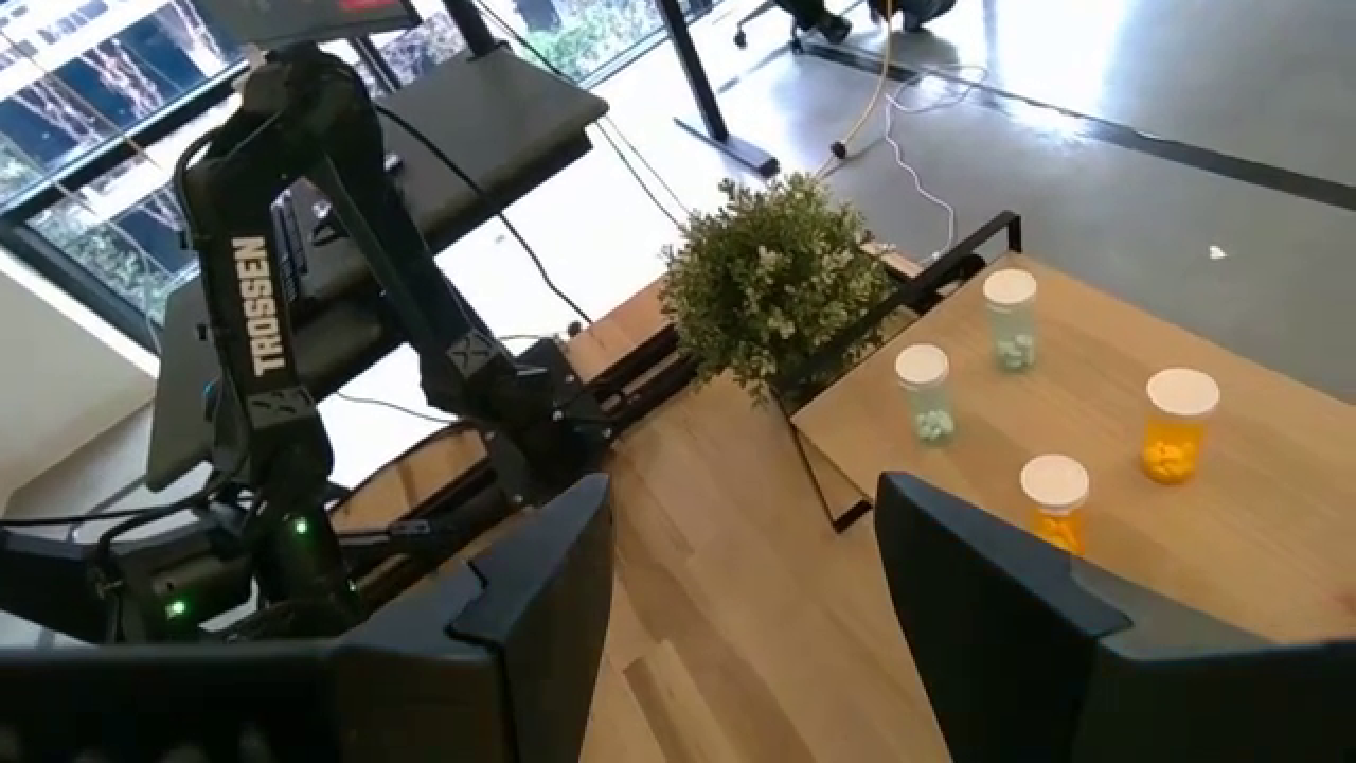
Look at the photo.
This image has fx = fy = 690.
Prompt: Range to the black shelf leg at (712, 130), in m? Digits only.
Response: 2.66

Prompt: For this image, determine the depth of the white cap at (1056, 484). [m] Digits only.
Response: 0.29

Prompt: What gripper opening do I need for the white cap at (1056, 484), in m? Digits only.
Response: 0.03

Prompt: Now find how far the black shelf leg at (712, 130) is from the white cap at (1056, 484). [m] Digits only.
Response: 2.58

